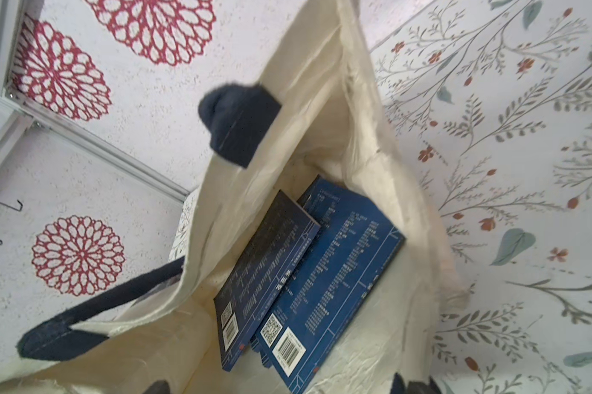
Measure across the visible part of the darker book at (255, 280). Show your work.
Physical size ≈ 17.8 cm
Endpoints: (218, 339), (301, 208)
Size in the image = √((301 - 218)² + (339 - 208)²) = 155 px
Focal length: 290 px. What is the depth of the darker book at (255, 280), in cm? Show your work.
Depth = focal length × physical size / size in the image = 290 × 17.8 / 155 = 33.3 cm
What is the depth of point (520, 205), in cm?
22.7
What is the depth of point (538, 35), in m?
0.271
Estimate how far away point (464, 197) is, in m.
0.262
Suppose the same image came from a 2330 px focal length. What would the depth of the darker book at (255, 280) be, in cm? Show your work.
Depth = focal length × physical size / size in the image = 2330 × 17.8 / 155 = 267.6 cm
